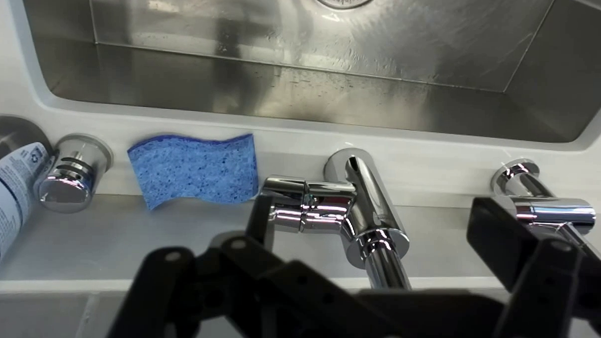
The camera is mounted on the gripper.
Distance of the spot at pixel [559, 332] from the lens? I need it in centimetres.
~7.2 cm
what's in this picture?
A top-down view of a stainless steel sink with chrome tap fittings, a blue sponge and part of a bottle along its edge, with black gripper parts in the foreground.
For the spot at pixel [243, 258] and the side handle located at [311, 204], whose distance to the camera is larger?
the side handle located at [311, 204]
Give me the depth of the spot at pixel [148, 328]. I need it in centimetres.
~8.1 cm
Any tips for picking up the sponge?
Pinch it gently across its narrow side, since it's soft and will squash under the grip.
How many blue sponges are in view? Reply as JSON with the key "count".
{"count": 1}
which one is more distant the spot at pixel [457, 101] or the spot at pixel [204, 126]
the spot at pixel [457, 101]
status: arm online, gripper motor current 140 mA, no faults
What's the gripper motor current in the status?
140 mA
